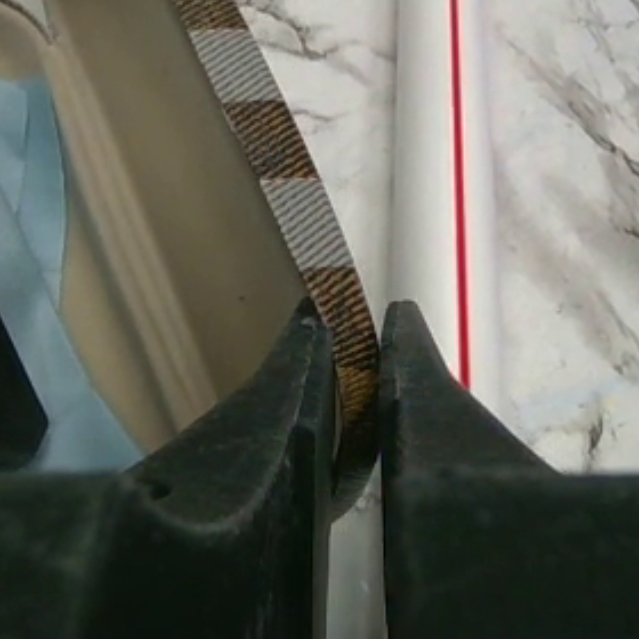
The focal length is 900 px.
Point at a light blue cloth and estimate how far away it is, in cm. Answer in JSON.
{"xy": [12, 131], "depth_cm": 20.5}
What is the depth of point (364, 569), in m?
0.18
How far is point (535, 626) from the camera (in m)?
0.03
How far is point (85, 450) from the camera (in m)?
0.17
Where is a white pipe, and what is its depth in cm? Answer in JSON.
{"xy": [441, 245], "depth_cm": 20.1}
